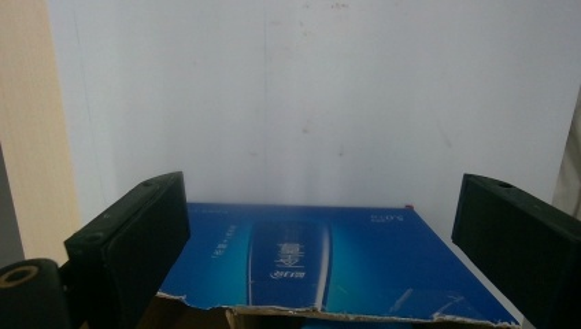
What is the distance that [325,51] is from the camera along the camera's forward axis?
276 mm

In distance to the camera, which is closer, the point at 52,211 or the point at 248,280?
the point at 248,280

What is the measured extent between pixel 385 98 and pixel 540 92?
0.480ft

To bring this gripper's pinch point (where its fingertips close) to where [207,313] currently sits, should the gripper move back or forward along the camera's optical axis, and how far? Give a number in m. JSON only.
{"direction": "forward", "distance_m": 0.045}

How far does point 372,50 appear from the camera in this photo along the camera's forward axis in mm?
275

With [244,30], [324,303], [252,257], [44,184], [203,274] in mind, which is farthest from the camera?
[44,184]

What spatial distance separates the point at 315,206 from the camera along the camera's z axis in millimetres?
311

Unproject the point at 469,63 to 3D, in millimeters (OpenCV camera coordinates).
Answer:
(167, -94, 276)

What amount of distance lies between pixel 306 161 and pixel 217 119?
9.7 cm

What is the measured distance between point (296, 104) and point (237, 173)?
0.300 feet

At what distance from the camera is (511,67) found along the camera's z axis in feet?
0.905

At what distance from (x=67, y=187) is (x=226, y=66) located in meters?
0.215

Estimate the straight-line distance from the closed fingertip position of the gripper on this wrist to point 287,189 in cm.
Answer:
19.6

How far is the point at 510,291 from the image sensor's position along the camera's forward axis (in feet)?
0.251

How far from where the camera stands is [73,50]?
0.282 m

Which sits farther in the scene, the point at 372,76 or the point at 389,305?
the point at 372,76

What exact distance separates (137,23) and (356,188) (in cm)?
26.4

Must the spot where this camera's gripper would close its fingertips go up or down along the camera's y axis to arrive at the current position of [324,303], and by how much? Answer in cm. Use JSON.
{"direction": "down", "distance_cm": 6.8}

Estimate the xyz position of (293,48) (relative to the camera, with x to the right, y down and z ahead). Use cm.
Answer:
(0.3, -10.8, 27.6)

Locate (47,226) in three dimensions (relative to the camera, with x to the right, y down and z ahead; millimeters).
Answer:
(-269, 69, 326)

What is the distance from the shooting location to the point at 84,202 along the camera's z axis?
0.318 m

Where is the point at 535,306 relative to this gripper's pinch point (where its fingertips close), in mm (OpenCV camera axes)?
(48, 26, -44)

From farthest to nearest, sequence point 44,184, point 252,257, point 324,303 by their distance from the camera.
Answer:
point 44,184, point 252,257, point 324,303

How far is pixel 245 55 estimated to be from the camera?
0.278m

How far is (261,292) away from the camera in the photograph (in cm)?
16.9

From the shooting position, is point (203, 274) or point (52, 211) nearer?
point (203, 274)

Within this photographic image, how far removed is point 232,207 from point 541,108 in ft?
1.036
